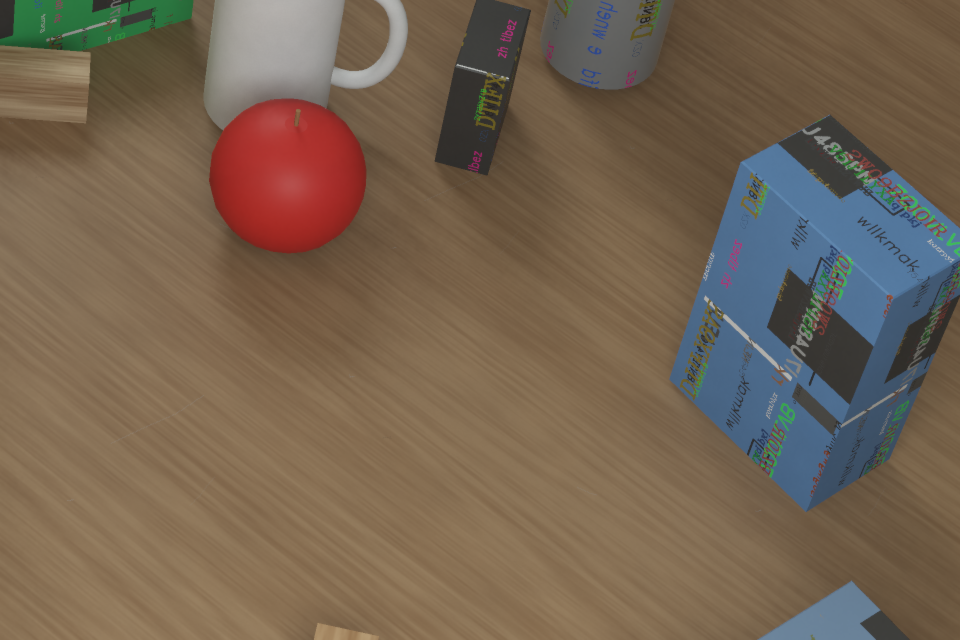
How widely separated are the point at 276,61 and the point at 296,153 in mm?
78

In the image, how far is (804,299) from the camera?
1362mm

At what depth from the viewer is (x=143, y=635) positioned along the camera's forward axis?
1.319 m

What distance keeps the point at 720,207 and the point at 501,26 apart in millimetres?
162

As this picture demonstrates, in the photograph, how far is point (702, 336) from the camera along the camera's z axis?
1.439m

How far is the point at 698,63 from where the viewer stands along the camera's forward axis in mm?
1645

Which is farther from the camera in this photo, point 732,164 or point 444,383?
point 732,164

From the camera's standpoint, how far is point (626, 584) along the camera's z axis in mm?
1385

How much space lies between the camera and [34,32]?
1537 mm

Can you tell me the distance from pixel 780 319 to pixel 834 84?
0.309 metres

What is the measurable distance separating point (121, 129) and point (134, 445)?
0.722ft

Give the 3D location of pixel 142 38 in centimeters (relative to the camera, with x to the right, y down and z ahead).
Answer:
(-19.0, -15.9, 158.4)

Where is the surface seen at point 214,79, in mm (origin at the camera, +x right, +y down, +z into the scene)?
(-145, -131, 1530)

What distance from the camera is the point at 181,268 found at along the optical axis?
1474 millimetres

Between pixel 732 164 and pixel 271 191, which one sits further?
pixel 732 164

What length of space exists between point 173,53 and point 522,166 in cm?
20.7

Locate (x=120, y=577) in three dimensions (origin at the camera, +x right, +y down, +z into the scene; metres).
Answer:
(-0.171, 0.123, 1.338)

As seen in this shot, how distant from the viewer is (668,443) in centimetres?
144.9

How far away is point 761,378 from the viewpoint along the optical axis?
1415mm

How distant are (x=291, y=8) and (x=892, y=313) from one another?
0.364 m
